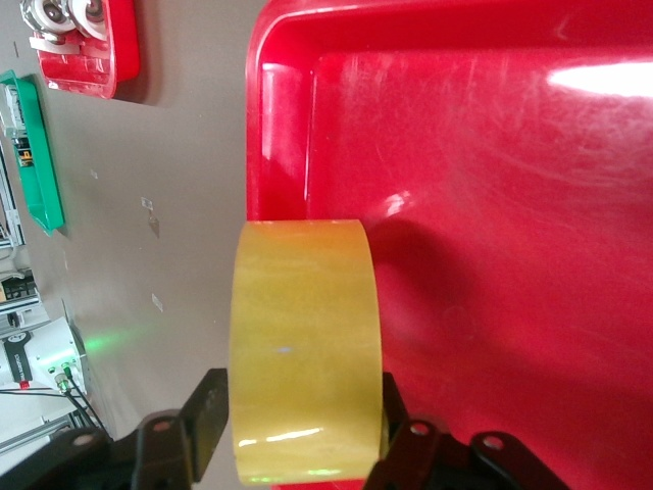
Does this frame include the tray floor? Yes
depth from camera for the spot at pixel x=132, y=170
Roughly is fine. 0.47 m
